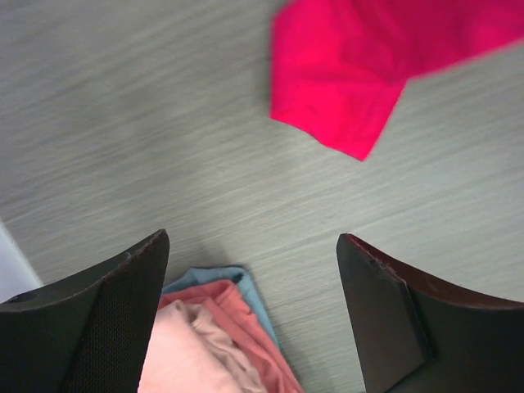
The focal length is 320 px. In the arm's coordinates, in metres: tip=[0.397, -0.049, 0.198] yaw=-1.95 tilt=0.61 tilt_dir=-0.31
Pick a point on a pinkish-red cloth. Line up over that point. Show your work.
Pinkish-red cloth: at (219, 296)
Where the gripper would land: (264, 168)
Error right in the image ≈ -0.045 m
Error up in the image ≈ -0.130 m
Image right, in the arm's axes = (cos(yaw), sin(yaw)) = (cos(-1.95), sin(-1.95)) = (-0.370, -0.929)
Image up, in the arm's axes = (-sin(yaw), cos(yaw)) = (0.929, -0.370)
Move = error right × image right + error up × image up = -0.045 × (-0.370, -0.929) + (-0.130) × (0.929, -0.370) = (-0.104, 0.090) m
Goal = tip + move = (0.397, -0.049) + (-0.104, 0.090) = (0.293, 0.041) m
Length of the move = √((-0.104)² + 0.090²) = 0.138 m
Lined up before the move (within 0.02 m)? 0.138 ≥ 0.02, so no
